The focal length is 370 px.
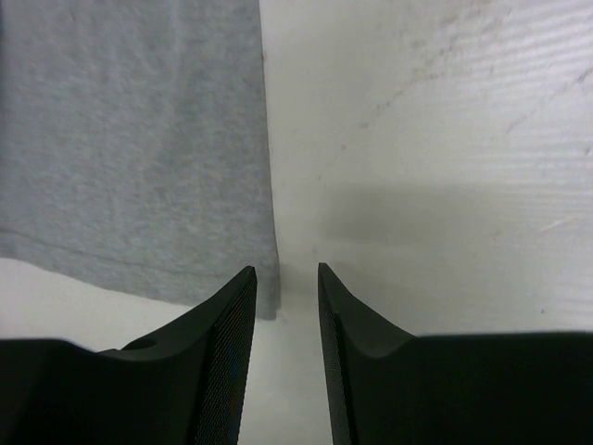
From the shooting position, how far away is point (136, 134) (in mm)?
198

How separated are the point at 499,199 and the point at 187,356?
0.388 ft

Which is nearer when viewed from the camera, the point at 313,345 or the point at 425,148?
the point at 425,148

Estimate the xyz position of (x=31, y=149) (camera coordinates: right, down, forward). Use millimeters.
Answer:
(-176, -50, 238)

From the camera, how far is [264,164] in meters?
0.168

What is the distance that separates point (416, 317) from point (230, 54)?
0.142 m

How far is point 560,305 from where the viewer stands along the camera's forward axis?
5.07 inches

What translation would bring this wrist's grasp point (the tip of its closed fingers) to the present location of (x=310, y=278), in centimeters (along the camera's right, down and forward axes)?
(1.1, 0.5, 2.1)

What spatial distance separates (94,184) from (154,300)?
0.080 meters

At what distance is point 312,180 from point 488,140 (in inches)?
2.75

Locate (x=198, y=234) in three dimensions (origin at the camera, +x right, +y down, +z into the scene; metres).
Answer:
(-0.053, 0.004, 0.193)

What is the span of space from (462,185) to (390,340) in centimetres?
8.3

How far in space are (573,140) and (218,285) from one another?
164 mm

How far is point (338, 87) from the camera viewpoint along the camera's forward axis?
0.484ft

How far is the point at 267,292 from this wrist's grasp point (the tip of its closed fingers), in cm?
3.7

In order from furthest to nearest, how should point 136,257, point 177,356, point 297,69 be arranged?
point 136,257 → point 297,69 → point 177,356

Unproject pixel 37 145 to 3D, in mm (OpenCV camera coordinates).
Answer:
(-170, -53, 235)

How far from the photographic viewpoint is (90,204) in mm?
225

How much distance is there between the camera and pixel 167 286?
0.210 meters

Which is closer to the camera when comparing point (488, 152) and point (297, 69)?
point (488, 152)

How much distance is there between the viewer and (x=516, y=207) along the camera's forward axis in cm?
12.9

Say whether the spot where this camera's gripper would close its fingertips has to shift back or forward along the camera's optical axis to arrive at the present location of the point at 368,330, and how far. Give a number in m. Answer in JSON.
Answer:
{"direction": "back", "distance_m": 0.067}

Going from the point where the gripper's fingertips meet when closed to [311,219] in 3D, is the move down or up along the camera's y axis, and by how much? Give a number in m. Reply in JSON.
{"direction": "up", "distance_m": 0.022}

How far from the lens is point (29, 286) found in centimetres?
27.6

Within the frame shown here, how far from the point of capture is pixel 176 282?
206 mm

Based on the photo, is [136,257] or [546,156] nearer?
[546,156]

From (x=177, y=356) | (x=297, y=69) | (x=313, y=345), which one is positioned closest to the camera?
(x=177, y=356)
